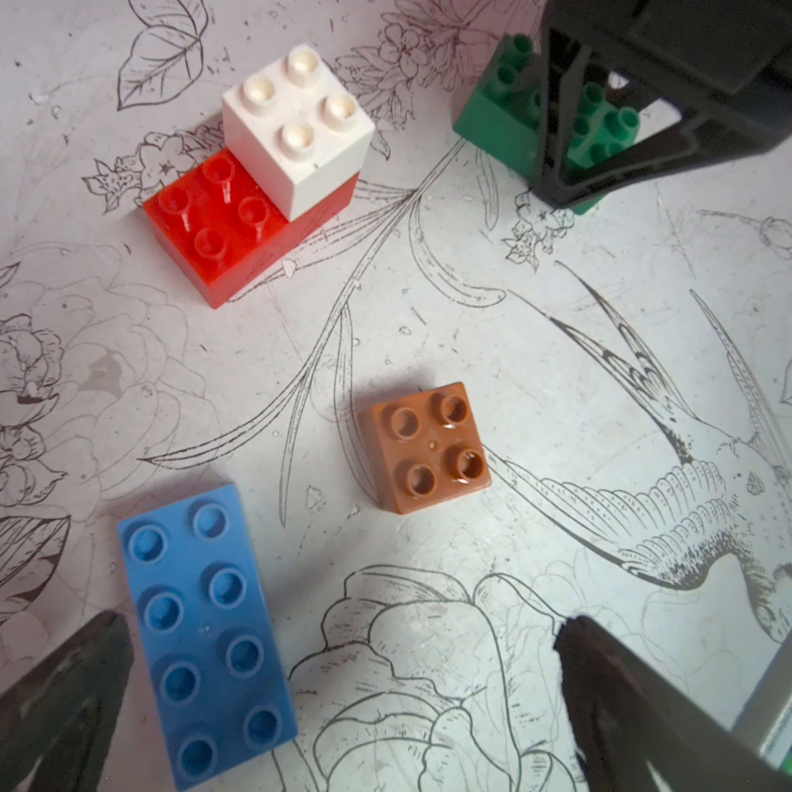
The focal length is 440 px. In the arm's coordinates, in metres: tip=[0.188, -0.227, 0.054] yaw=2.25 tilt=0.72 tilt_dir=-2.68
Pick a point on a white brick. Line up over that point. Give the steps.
White brick: at (308, 111)
Spot straight below the gripper: (318, 594)
Gap right in the picture: about -0.011 m
Gap up in the picture: about 0.128 m
Picture right, in the arm's axes = (cos(yaw), sin(yaw)) = (cos(2.25), sin(2.25)) = (-0.628, 0.778)
Picture up, in the arm's axes = (-sin(yaw), cos(yaw)) = (-0.778, -0.628)
Move = gap right * picture right + gap up * picture up = -0.011 * (-0.628, 0.778) + 0.128 * (-0.778, -0.628) = (-0.093, -0.089) m
Goal = tip + move = (0.188, -0.227) + (-0.093, -0.089) = (0.095, -0.316) m
Distance to move = sqrt((-0.093)^2 + (-0.089)^2) = 0.129 m
Lined up before the move (within 0.02 m)? 0.129 >= 0.02, so no
